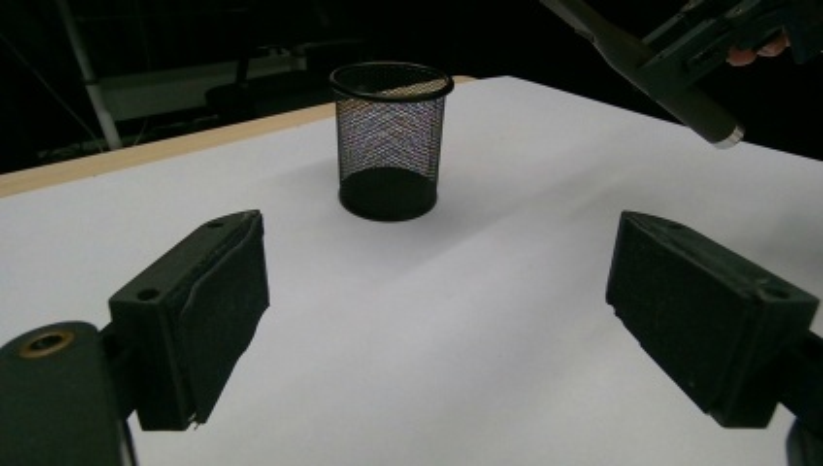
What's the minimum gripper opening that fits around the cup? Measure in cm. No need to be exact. 8 cm.
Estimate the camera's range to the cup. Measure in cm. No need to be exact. 29 cm.
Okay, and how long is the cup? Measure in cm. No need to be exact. 13 cm.
